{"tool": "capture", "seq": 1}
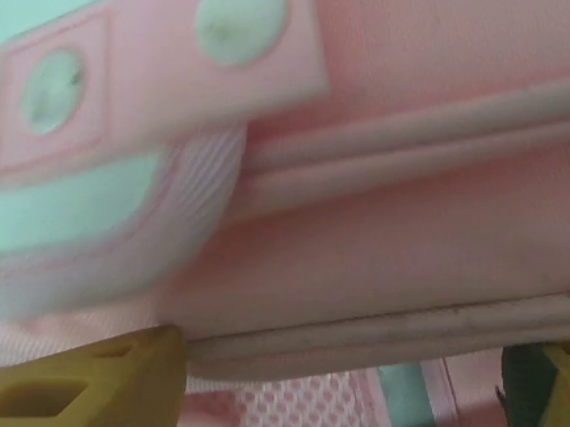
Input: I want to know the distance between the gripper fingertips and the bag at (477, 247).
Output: 34 millimetres
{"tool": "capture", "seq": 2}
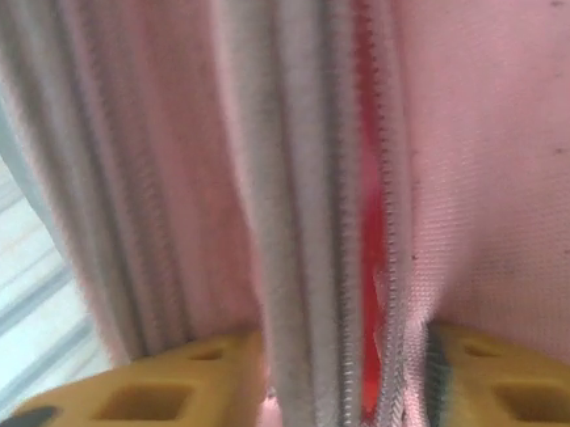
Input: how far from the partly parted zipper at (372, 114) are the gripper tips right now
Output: 45 millimetres
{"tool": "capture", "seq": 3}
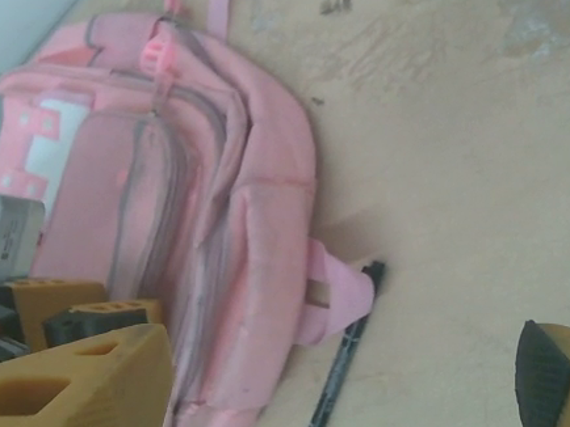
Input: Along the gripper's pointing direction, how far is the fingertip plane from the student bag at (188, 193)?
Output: 224 millimetres
